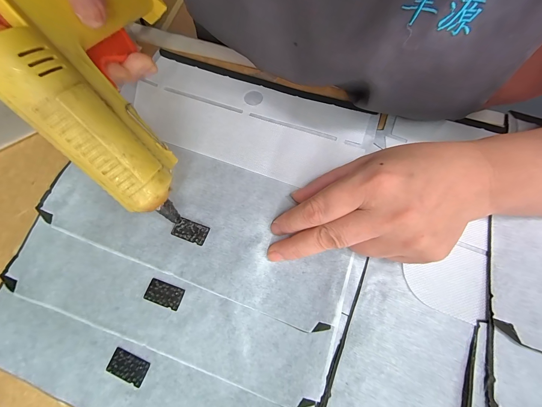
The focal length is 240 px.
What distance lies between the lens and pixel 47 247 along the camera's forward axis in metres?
0.199

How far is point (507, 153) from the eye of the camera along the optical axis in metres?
0.154

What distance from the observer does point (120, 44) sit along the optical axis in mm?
186

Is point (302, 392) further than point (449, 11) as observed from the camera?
Yes

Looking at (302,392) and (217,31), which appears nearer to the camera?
(302,392)

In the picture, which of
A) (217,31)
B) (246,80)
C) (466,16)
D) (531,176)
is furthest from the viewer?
(246,80)

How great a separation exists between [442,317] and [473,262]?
0.162 feet

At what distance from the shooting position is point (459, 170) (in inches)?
6.01

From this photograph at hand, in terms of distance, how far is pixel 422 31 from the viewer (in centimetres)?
13.8

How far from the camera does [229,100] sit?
236 mm

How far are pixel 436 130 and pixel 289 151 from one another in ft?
0.447

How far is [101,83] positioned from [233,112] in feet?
0.345

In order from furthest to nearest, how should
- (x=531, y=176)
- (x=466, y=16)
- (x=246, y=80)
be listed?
1. (x=246, y=80)
2. (x=531, y=176)
3. (x=466, y=16)

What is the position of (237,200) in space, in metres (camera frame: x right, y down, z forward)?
(-0.028, -0.002, 0.205)

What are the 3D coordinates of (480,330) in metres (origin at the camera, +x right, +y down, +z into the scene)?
(0.139, 0.084, 0.163)

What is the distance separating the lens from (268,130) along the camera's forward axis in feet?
0.739

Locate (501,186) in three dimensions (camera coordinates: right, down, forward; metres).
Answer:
(0.145, -0.011, 0.154)

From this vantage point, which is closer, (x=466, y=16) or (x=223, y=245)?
(x=466, y=16)

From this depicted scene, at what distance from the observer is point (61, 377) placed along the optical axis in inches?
6.85

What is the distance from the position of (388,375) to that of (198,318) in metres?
0.137

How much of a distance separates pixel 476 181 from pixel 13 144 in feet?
1.250

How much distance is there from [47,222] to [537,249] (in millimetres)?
377

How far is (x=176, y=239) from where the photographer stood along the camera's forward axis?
19.9 centimetres
